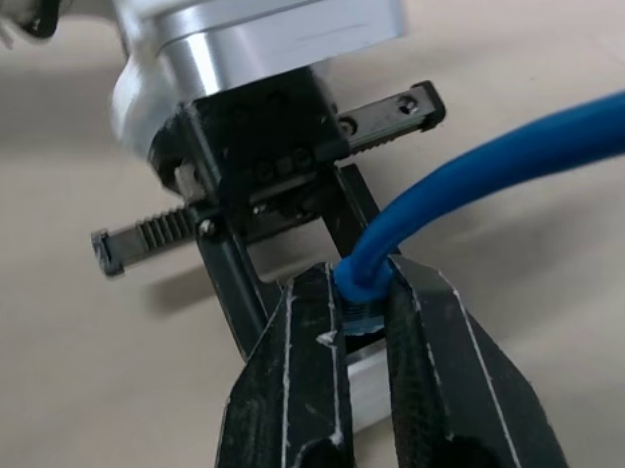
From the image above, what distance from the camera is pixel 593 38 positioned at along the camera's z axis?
242 millimetres

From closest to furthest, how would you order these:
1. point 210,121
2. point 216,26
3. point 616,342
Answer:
1. point 216,26
2. point 210,121
3. point 616,342

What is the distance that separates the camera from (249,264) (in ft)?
0.416

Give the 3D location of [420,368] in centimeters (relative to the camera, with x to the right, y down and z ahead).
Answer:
(1.3, 1.7, 6.6)

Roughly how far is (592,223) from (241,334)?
0.126 metres

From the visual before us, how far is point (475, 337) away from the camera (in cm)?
7.0

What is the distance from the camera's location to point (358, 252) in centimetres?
8.0

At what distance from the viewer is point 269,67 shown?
8.8cm

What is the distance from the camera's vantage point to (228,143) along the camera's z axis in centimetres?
11.3

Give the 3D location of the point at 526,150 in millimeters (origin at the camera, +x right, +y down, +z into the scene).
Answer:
(23, -9, 57)

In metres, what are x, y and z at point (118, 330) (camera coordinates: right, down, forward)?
(-0.057, 0.028, 0.155)

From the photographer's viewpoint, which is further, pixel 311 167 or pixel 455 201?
pixel 311 167

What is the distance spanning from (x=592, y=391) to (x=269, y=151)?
10.7cm

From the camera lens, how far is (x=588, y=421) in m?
0.137

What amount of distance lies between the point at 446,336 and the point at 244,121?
0.218 feet

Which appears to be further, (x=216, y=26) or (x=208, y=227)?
(x=208, y=227)

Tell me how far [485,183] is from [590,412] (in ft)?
0.355

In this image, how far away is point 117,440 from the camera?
137mm

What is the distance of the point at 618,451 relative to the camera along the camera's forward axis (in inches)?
5.20

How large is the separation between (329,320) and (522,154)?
0.110 feet

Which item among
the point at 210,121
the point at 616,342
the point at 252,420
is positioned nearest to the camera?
the point at 252,420

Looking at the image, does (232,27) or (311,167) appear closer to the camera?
(232,27)

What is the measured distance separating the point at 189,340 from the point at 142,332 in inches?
0.57
